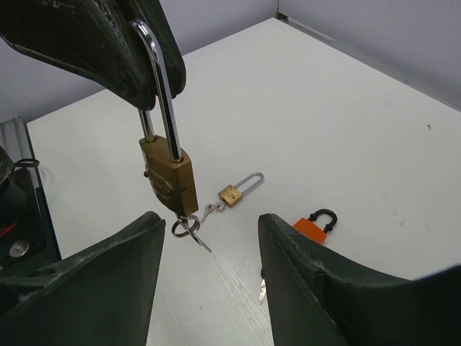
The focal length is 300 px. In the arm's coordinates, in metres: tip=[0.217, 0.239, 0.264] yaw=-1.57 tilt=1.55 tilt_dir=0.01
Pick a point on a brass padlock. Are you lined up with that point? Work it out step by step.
Brass padlock: pixel (170, 179)
Spot straight below the gripper: (210, 217)
Error right in the picture ≈ -0.010 m
Error up in the picture ≈ -0.004 m
Picture right, in the arm's axes = (cos(yaw), sin(yaw)) = (cos(-1.57), sin(-1.57)) = (0.001, -1.000)
Picture up, in the arm's axes = (-sin(yaw), cos(yaw)) = (1.000, 0.001)
Move = error right * picture right + error up * picture up = -0.010 * (0.001, -1.000) + (-0.004) * (1.000, 0.001) = (-0.004, 0.010) m
New position = tip + move = (0.217, 0.239) + (-0.004, 0.010) = (0.213, 0.249) m
Length of the move = sqrt((-0.004)^2 + 0.010^2) = 0.011 m
Lined up (within 0.02 m)? 0.011 < 0.02, so yes
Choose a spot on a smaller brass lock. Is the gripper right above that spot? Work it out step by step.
Smaller brass lock: pixel (232, 196)
Spot straight below the gripper: (210, 217)
Error right in the picture ≈ -0.005 m (measured parallel to the ground, though from here the point appears right of the landing spot)
Error up in the picture ≈ 0.194 m
Picture right, in the arm's axes = (cos(yaw), sin(yaw)) = (cos(-1.57), sin(-1.57)) = (0.001, -1.000)
Picture up, in the arm's axes = (-sin(yaw), cos(yaw)) = (1.000, 0.001)
Move = error right * picture right + error up * picture up = -0.005 * (0.001, -1.000) + 0.194 * (1.000, 0.001) = (0.194, 0.005) m
New position = tip + move = (0.217, 0.239) + (0.194, 0.005) = (0.411, 0.244) m
Length of the move = sqrt(0.194^2 + 0.005^2) = 0.194 m
Lined up (within 0.02 m)? 0.194 >= 0.02, so no
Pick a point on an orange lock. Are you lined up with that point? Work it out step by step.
Orange lock: pixel (311, 226)
Spot straight below the gripper: (210, 217)
Error right in the picture ≈ 0.101 m
Error up in the picture ≈ 0.129 m (measured parallel to the ground, though from here the point appears below the landing spot)
Picture right, in the arm's axes = (cos(yaw), sin(yaw)) = (cos(-1.57), sin(-1.57)) = (0.001, -1.000)
Picture up, in the arm's axes = (-sin(yaw), cos(yaw)) = (1.000, 0.001)
Move = error right * picture right + error up * picture up = 0.101 * (0.001, -1.000) + 0.129 * (1.000, 0.001) = (0.129, -0.101) m
New position = tip + move = (0.217, 0.239) + (0.129, -0.101) = (0.346, 0.138) m
Length of the move = sqrt(0.129^2 + (-0.101)^2) = 0.164 m
Lined up (within 0.02 m)? 0.164 >= 0.02, so no
